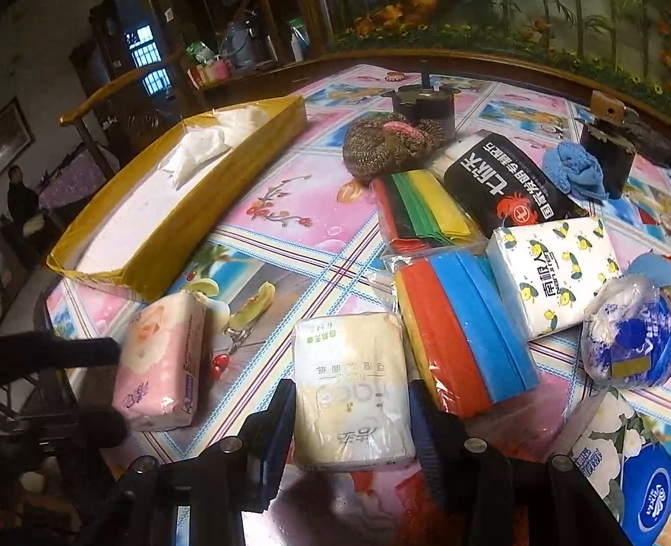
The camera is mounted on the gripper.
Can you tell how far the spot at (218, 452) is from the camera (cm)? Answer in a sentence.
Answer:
The distance from the camera to the spot at (218, 452) is 6.8 centimetres.
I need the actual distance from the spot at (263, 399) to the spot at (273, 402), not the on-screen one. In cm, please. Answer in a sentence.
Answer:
The distance from the spot at (263, 399) to the spot at (273, 402) is 4.3 centimetres.
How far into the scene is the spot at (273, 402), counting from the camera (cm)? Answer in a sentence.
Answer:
The spot at (273, 402) lies at roughly 9.8 centimetres from the camera.
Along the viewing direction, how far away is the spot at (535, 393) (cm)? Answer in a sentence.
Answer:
The distance between the lens and the spot at (535, 393) is 10.7 centimetres.
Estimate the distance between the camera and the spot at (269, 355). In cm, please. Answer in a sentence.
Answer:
The depth of the spot at (269, 355) is 15.2 centimetres.
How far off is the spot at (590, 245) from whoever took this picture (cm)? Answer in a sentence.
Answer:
The spot at (590, 245) has a depth from the camera of 11.3 centimetres.
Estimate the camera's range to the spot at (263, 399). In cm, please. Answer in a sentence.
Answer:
The range from the camera to the spot at (263, 399) is 13.5 centimetres.
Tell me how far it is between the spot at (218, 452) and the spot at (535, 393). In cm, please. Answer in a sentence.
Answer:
The distance of the spot at (218, 452) from the spot at (535, 393) is about 13.1 centimetres.
